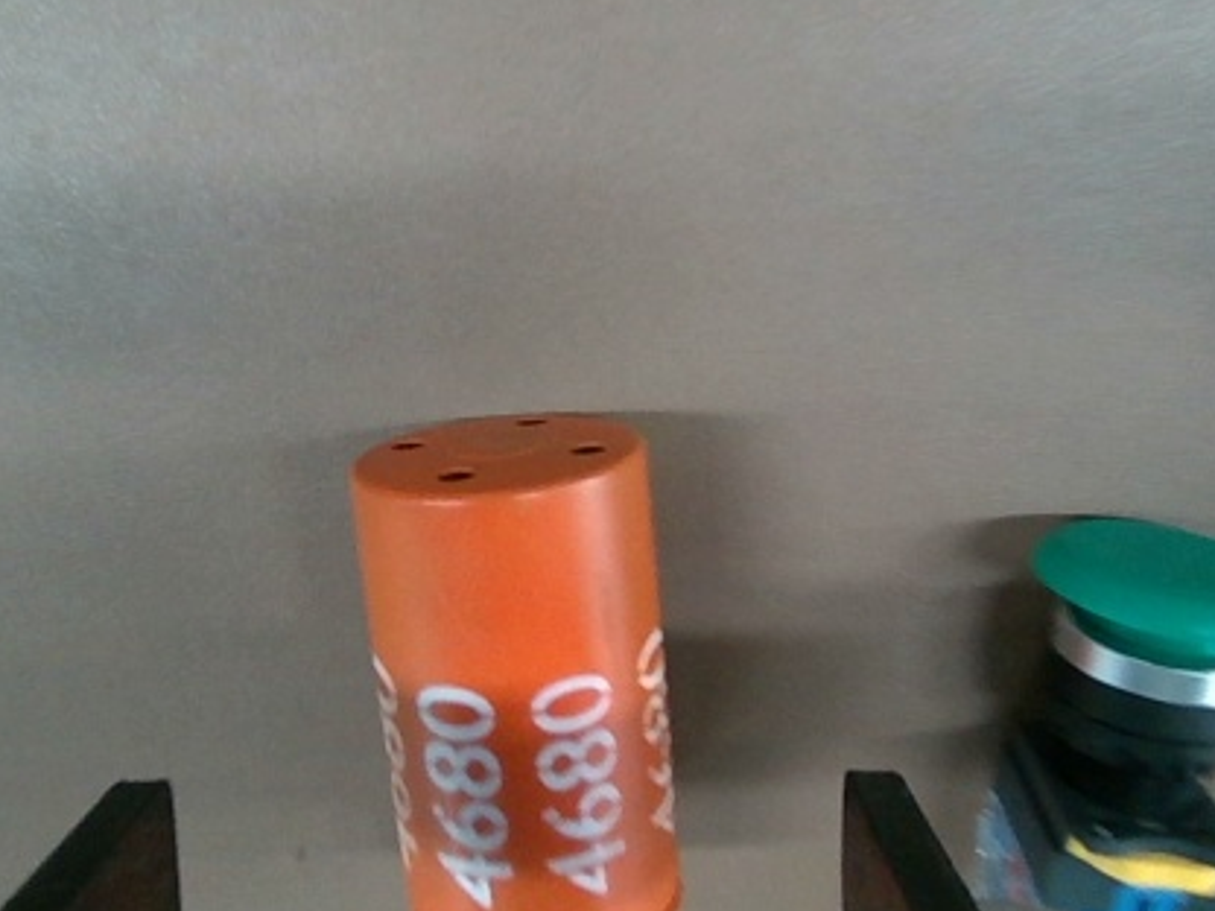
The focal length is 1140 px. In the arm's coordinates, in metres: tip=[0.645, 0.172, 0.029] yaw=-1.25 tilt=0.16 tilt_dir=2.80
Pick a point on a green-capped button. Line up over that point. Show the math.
Green-capped button: pixel (1178, 597)
Where the gripper would land: (516, 802)
Error right in the image ≈ 0.098 m
Error up in the image ≈ 0.025 m
Image right, in the arm's axes = (cos(yaw), sin(yaw)) = (cos(-1.25), sin(-1.25)) = (0.315, -0.949)
Image up, in the arm's axes = (-sin(yaw), cos(yaw)) = (0.949, 0.315)
Move = error right * image right + error up * image up = 0.098 * (0.315, -0.949) + 0.025 * (0.949, 0.315) = (0.055, -0.085) m
Goal = tip + move = (0.645, 0.172) + (0.055, -0.085) = (0.700, 0.087) m
Length of the move = sqrt(0.055^2 + (-0.085)^2) = 0.101 m
Already lined up (within 0.02 m)? 0.101 >= 0.02, so no
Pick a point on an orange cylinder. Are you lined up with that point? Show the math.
Orange cylinder: pixel (503, 524)
Where the gripper would land: (516, 802)
Error right in the image ≈ -0.001 m
Error up in the image ≈ 0.042 m
Image right, in the arm's axes = (cos(yaw), sin(yaw)) = (cos(-1.25), sin(-1.25)) = (0.315, -0.949)
Image up, in the arm's axes = (-sin(yaw), cos(yaw)) = (0.949, 0.315)
Move = error right * image right + error up * image up = -0.001 * (0.315, -0.949) + 0.042 * (0.949, 0.315) = (0.040, 0.014) m
Goal = tip + move = (0.645, 0.172) + (0.040, 0.014) = (0.685, 0.186) m
Length of the move = sqrt(0.040^2 + 0.014^2) = 0.042 m
Lined up (within 0.02 m)? 0.042 >= 0.02, so no
